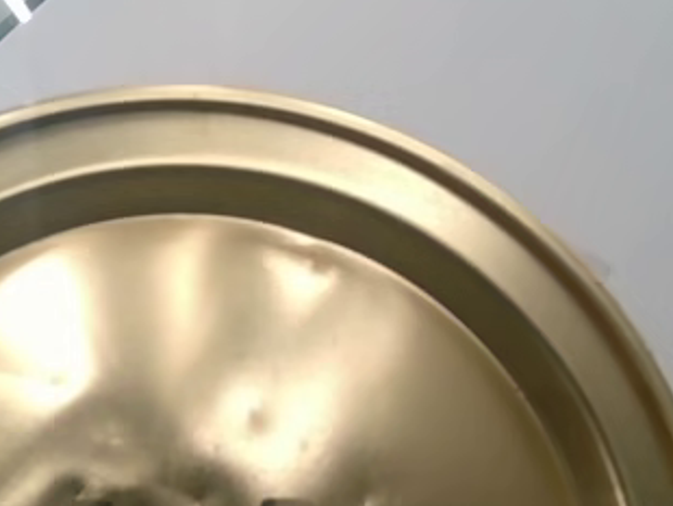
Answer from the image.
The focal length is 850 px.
The z-distance from the camera to the spot at pixel (274, 38) is 39.2cm.
Measured point to point, the spot at pixel (663, 3) and the spot at pixel (643, 229) are 10.7cm apart.
In camera coordinates, the spot at pixel (587, 57) has a depth of 39.2cm.
